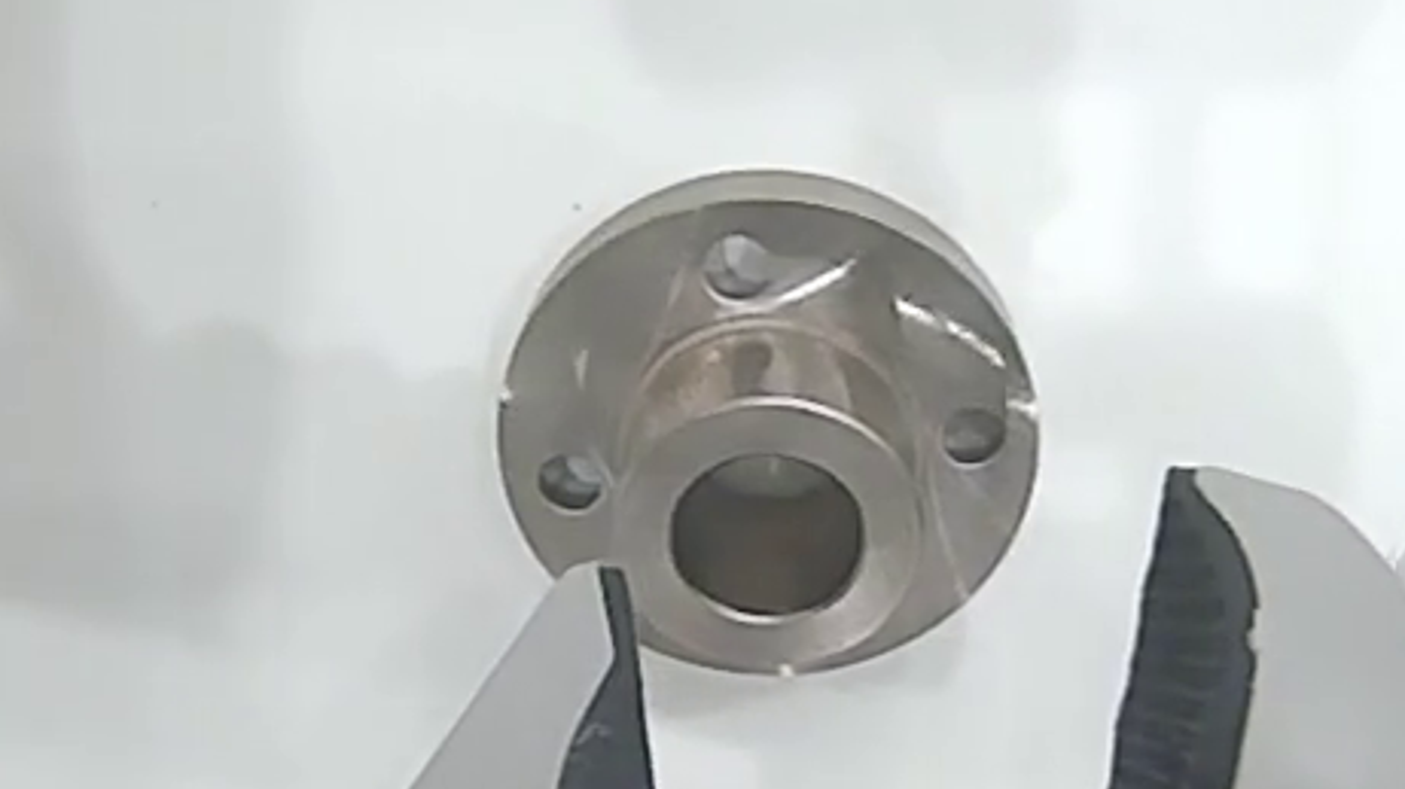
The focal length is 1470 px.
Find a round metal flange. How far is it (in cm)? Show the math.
Location: (769, 464)
Opposite edges: (501, 421), (1031, 421)
Apparent span = 1031 - 501 = 530 px
True span ≈ 5.5 cm
Distance from the camera = focal length × true span / apparent span = 1470 × 5.5 / 530 = 15.3 cm
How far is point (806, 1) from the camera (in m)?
0.133
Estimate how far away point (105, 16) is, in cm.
13.1
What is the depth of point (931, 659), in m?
0.176
